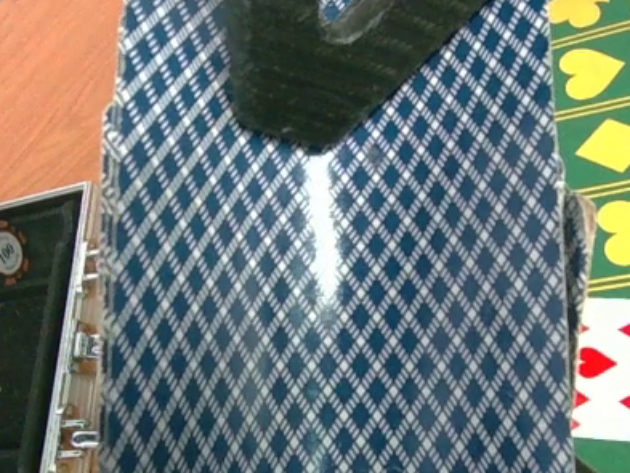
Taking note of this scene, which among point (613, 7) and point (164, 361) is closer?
point (164, 361)

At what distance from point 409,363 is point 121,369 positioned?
31 mm

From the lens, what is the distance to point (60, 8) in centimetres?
53.0

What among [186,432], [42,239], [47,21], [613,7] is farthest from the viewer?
[47,21]

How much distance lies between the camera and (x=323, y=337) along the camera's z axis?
0.232ft

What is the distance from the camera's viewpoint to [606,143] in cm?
29.5

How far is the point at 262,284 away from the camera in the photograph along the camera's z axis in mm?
71

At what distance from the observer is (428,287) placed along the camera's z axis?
7.1 centimetres

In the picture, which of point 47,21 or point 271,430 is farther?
point 47,21

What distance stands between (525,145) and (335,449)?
0.133 feet

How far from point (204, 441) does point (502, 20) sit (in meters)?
0.060

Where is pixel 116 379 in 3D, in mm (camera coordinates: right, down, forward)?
(-20, 15, 65)

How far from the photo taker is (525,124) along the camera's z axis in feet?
0.237

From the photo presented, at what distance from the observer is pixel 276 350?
70 millimetres

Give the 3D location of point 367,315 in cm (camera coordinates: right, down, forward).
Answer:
(0.6, 0.9, 7.1)

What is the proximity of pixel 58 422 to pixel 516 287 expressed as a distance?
0.304m

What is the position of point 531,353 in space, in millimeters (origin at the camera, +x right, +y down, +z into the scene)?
(24, 13, 67)

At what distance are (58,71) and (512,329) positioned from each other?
50.0 centimetres

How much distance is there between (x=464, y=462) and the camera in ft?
0.218

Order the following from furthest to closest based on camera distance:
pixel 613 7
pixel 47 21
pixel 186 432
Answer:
pixel 47 21 → pixel 613 7 → pixel 186 432

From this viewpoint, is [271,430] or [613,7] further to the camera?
[613,7]

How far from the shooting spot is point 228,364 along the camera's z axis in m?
0.069

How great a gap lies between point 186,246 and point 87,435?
287mm
